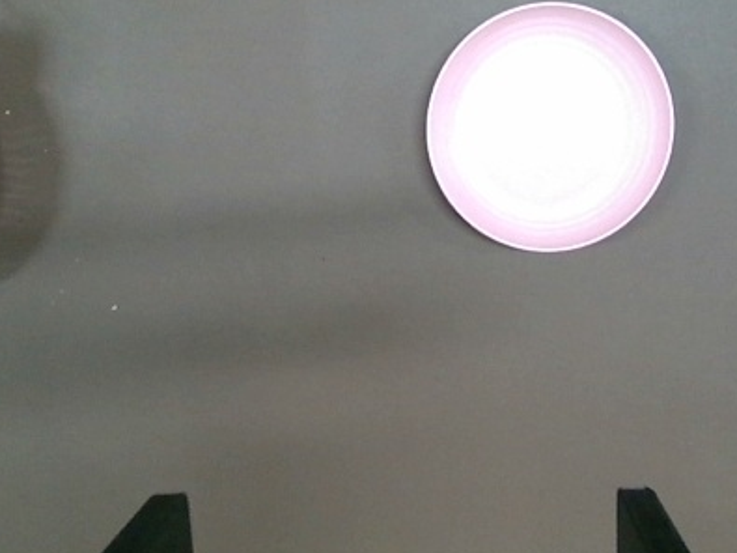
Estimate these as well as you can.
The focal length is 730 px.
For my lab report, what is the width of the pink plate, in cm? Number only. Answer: 19.5
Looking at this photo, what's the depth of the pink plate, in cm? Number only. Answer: 58.6
